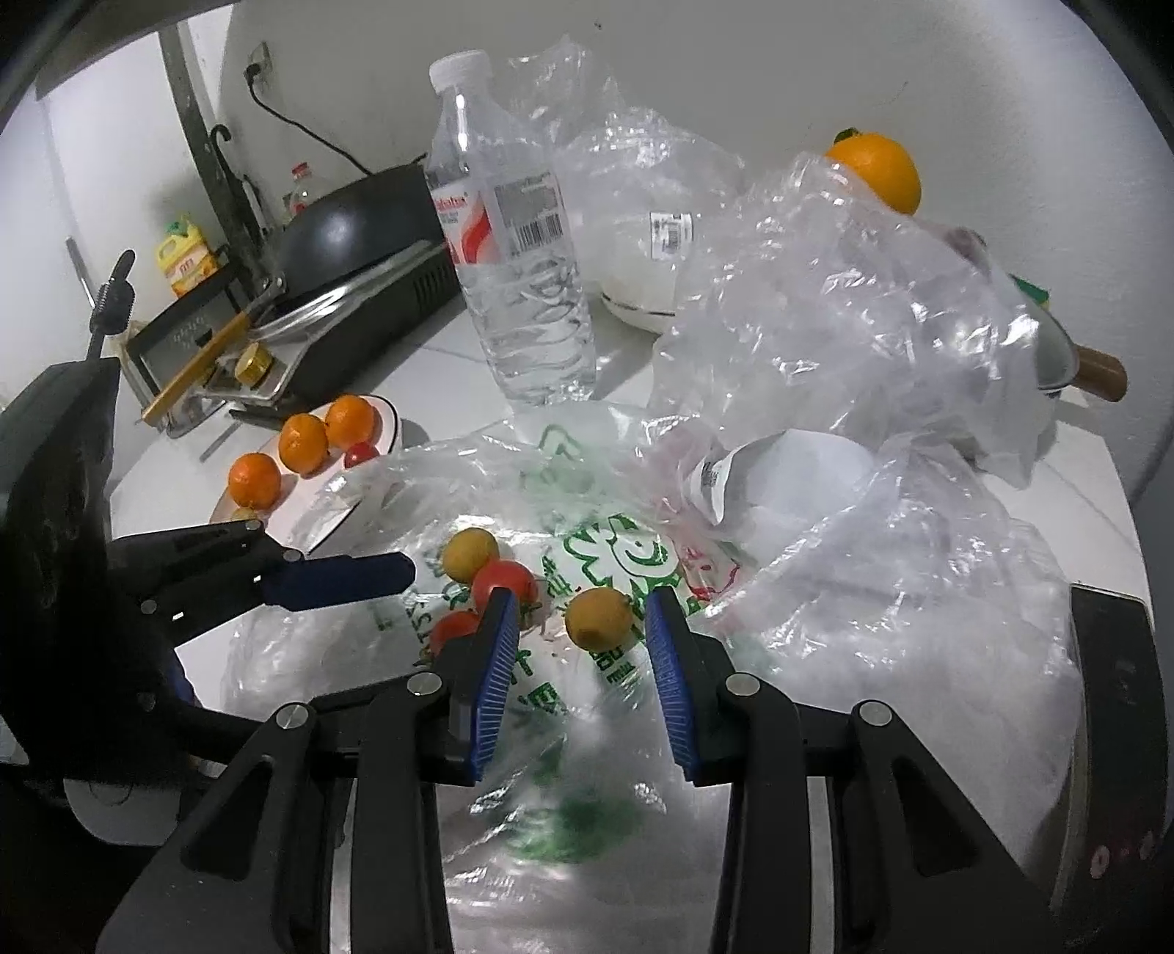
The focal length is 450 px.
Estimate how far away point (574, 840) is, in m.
0.118
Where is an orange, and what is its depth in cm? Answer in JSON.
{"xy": [303, 448], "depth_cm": 27.9}
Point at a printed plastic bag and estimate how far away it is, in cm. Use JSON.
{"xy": [821, 312], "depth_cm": 12.4}
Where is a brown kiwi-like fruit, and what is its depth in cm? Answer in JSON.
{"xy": [596, 614], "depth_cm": 16.0}
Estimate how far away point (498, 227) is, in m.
0.194
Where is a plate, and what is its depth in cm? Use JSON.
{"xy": [299, 492], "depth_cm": 28.9}
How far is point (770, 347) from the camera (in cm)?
14.3
